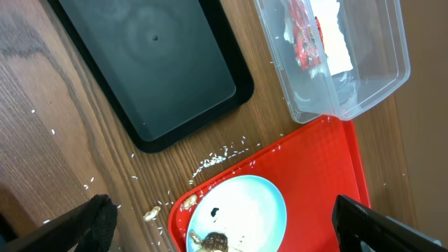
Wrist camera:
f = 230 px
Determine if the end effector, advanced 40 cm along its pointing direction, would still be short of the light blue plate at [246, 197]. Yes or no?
no

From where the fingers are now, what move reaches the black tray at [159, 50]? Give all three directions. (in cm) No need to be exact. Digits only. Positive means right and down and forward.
-9, -3, 26

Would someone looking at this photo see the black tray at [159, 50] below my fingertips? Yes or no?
no

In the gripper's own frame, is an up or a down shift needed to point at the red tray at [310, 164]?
down

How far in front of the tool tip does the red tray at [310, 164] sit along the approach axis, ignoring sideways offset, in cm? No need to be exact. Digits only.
30

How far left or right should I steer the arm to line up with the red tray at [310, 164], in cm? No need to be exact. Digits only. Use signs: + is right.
17

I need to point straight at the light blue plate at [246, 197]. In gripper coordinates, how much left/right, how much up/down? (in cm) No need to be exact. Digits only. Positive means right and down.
4, 21

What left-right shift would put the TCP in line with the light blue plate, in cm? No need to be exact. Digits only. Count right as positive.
4

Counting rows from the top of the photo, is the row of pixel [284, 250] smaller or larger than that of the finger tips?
larger

